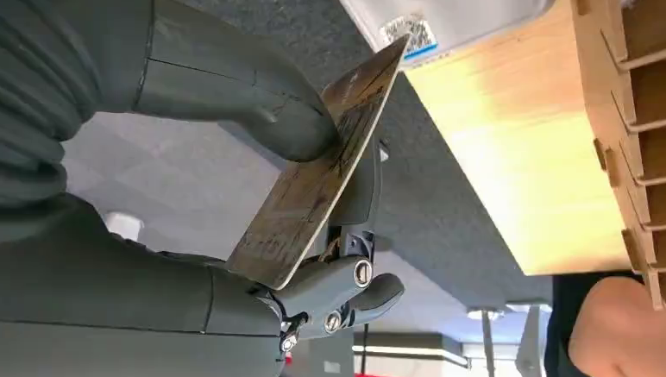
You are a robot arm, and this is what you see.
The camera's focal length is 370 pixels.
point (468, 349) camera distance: 5.49 meters
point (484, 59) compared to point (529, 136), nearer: Point (484, 59)
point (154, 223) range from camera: 2.71 meters
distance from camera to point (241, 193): 2.11 meters
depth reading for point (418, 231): 2.32 meters
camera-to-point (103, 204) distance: 2.50 meters
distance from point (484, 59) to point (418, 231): 2.15 meters
